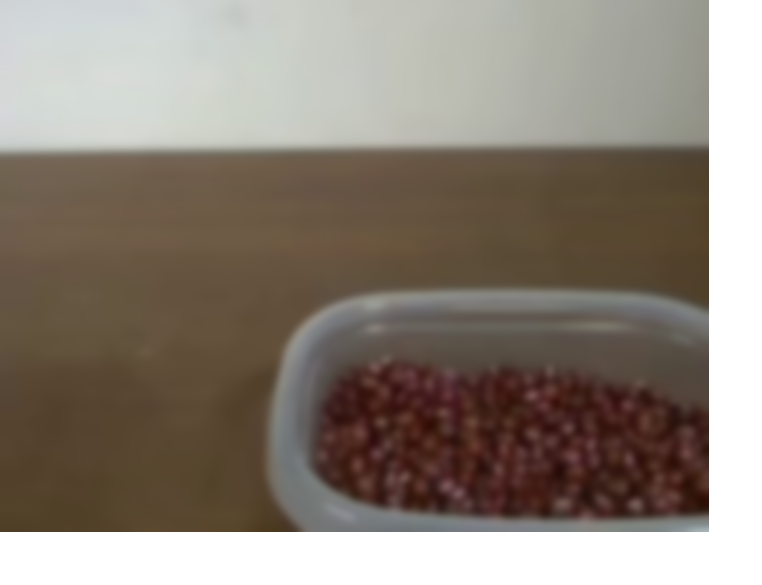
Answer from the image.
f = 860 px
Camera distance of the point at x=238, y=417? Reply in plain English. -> The camera sees the point at x=238, y=417 at a depth of 378mm.
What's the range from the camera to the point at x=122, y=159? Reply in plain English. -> Along the camera's viewing axis, the point at x=122, y=159 is 620mm out.
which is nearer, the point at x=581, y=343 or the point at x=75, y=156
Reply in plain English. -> Of the point at x=581, y=343 and the point at x=75, y=156, the camera is closer to the point at x=581, y=343.
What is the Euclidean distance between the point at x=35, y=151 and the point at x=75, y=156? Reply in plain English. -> The distance separating the point at x=35, y=151 and the point at x=75, y=156 is roughly 32mm.
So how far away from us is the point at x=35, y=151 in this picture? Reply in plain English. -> The camera is separated from the point at x=35, y=151 by 632mm.
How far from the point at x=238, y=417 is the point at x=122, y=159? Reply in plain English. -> A straight line from the point at x=122, y=159 to the point at x=238, y=417 would be 306mm long.
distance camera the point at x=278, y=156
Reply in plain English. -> By my estimate, the point at x=278, y=156 is 621mm from the camera.
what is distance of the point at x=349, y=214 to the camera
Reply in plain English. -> The depth of the point at x=349, y=214 is 542mm.
